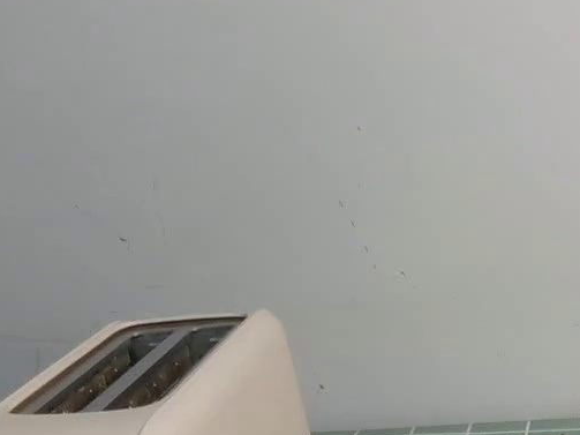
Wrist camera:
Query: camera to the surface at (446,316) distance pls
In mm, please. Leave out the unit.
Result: 820
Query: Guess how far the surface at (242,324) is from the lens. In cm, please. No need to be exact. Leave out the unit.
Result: 65
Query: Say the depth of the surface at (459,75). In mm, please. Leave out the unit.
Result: 757
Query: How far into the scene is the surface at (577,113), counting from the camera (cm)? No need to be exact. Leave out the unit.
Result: 74
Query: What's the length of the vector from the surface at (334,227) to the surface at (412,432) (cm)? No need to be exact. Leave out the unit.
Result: 19
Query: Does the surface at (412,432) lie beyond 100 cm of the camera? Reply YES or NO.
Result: NO
